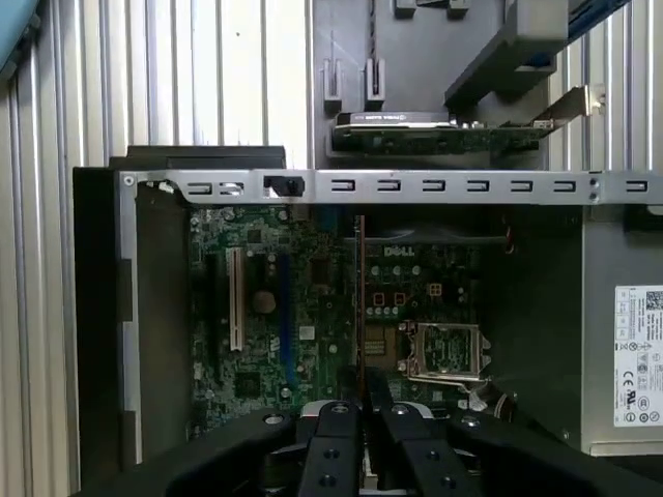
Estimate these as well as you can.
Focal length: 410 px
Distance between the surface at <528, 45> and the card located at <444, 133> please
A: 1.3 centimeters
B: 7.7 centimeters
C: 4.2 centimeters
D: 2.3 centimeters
B
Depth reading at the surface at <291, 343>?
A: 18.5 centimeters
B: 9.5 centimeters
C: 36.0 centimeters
C
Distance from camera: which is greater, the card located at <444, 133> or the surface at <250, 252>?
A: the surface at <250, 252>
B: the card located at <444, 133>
A
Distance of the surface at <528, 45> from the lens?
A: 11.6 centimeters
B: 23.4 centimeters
B
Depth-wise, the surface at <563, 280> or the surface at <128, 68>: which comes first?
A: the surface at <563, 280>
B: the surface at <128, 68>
A
